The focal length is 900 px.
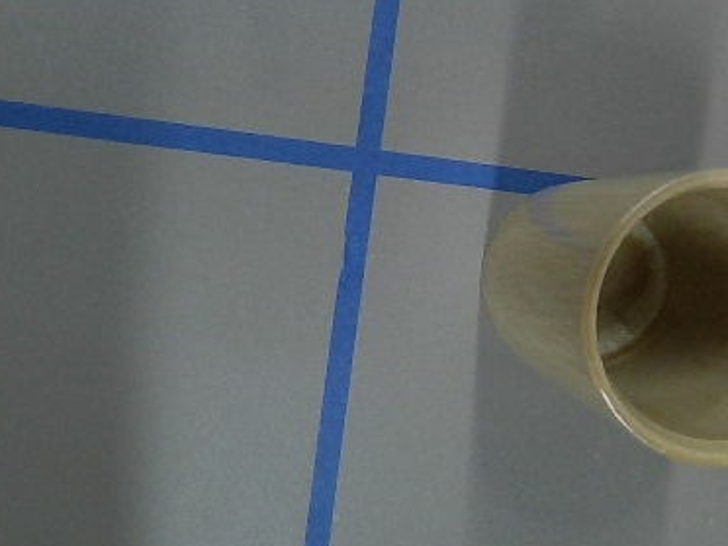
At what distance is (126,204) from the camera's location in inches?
14.07

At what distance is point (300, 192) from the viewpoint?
364 millimetres

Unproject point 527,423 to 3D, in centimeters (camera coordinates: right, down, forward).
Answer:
(6.8, 6.3, 38.1)

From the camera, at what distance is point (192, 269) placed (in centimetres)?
36.2

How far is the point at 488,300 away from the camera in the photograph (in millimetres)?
367

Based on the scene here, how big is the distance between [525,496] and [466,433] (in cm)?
3.7

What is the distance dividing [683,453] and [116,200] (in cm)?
22.8

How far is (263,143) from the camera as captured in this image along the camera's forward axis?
0.361m

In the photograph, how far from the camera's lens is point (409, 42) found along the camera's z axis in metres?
0.364

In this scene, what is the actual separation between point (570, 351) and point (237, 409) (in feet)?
0.515

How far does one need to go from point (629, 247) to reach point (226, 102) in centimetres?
17.5

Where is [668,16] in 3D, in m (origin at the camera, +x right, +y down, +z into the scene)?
(0.128, -0.108, 0.373)

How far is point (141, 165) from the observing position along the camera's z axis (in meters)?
0.357

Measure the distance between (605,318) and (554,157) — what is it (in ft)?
0.231

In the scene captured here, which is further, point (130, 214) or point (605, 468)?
point (605, 468)

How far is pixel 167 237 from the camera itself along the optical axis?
360 millimetres

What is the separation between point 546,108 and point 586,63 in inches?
0.99

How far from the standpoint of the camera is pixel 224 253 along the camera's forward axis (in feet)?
1.190

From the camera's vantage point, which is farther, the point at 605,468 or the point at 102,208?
the point at 605,468

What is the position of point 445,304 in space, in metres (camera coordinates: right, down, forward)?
(0.033, 0.013, 0.373)
